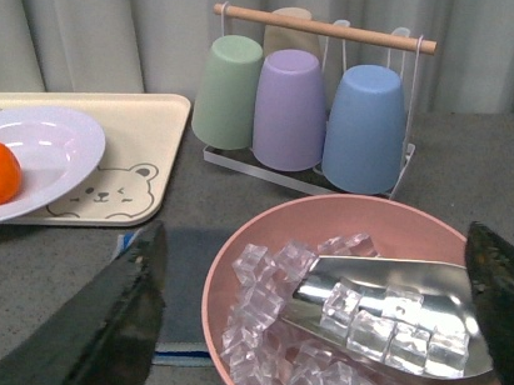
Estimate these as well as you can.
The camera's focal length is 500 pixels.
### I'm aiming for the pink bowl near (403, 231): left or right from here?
It's right for the pink bowl.

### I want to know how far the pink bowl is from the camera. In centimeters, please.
Looks like 39.3 cm.

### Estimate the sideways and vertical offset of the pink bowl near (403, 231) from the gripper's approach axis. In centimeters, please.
The gripper should go 10.0 cm to the right and 20.2 cm down.

